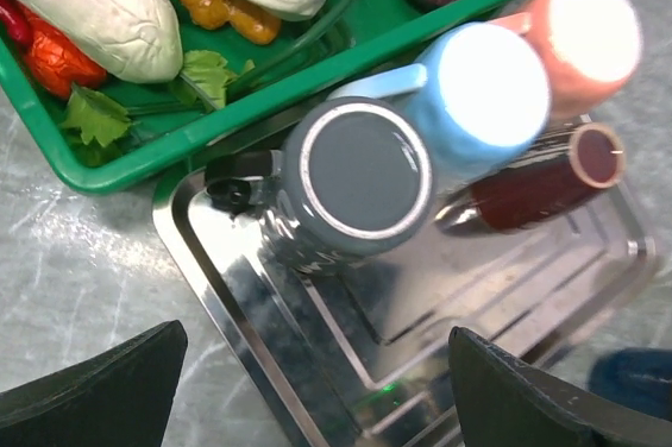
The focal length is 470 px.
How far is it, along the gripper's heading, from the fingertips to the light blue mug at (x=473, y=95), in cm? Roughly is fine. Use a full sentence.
Looking down the gripper's axis, the fingertips are behind the light blue mug at (x=473, y=95) by 16 cm.
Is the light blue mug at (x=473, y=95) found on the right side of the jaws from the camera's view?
yes
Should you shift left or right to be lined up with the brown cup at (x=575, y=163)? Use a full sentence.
To reach the brown cup at (x=575, y=163), the hand has to go right.
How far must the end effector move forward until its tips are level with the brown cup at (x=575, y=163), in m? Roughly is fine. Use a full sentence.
To be level with the brown cup at (x=575, y=163), the gripper must still advance 0.15 m.
